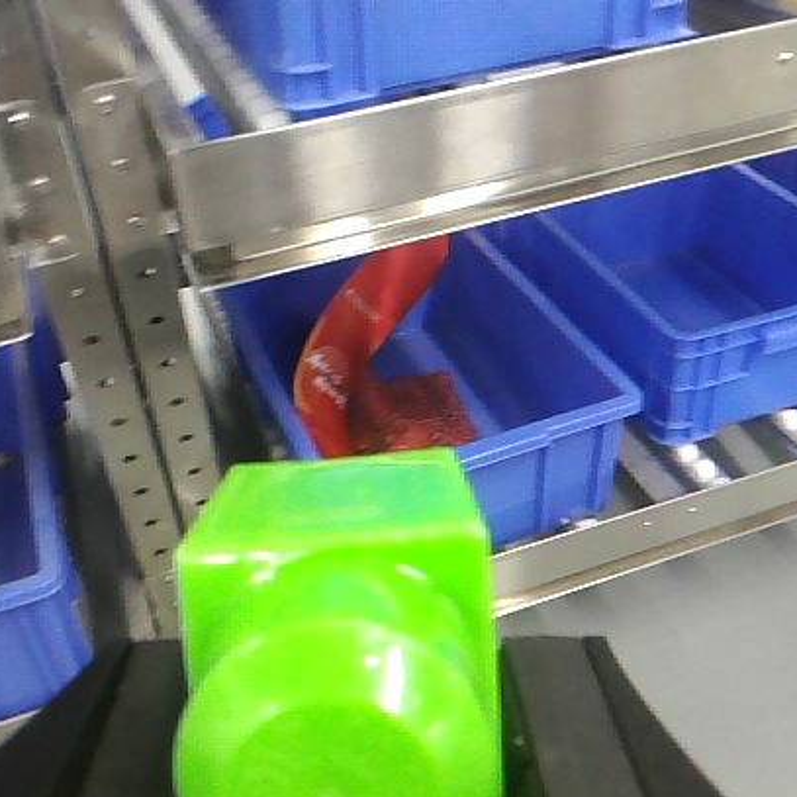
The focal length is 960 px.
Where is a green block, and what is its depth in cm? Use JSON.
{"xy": [331, 588], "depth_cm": 9.5}
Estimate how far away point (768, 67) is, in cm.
74.2
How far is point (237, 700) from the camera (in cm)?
8.8
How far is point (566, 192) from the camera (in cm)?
74.8
